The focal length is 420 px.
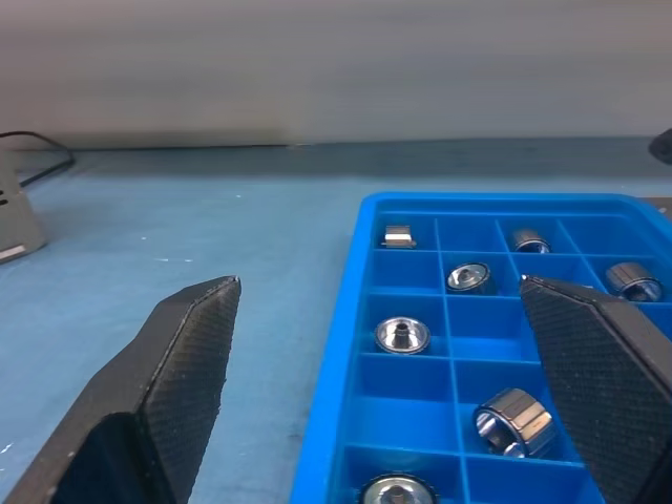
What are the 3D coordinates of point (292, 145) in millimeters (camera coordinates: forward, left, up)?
(673, 78, 181)

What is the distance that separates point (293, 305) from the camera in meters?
0.32

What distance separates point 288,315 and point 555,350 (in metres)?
0.24

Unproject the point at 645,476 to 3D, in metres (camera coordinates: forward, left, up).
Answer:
(0.064, -0.048, -0.035)

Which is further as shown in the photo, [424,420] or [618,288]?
[618,288]

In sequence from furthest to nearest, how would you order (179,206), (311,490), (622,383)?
1. (179,206)
2. (311,490)
3. (622,383)

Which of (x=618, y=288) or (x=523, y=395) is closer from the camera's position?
(x=523, y=395)

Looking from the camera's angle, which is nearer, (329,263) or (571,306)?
(571,306)

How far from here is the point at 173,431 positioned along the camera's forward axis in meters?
0.07

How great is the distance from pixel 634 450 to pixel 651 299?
0.878 feet

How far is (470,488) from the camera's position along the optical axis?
7.00 inches

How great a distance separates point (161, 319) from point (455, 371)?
0.18m

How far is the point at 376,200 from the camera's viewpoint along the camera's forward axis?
35.7 centimetres

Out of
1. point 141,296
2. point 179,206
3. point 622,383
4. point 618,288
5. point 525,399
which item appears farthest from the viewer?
point 179,206

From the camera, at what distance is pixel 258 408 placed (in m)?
0.24

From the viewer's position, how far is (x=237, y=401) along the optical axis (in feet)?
0.80

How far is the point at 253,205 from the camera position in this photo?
49.1 centimetres

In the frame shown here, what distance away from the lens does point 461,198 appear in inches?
13.65

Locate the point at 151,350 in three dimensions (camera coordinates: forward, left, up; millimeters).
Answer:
(68, 31, -16)

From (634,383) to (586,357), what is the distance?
0.01 meters

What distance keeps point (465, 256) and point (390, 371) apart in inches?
4.81

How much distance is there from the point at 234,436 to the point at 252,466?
0.02m

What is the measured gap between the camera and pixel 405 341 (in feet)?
0.82
